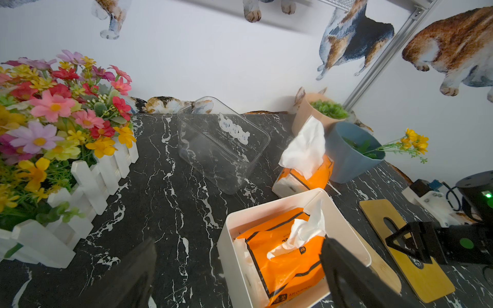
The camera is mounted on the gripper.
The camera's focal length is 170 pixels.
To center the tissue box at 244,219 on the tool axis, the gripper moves 0.4 centimeters right and 12.8 centimeters down.
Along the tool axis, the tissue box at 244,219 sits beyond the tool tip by 13.6 centimeters.
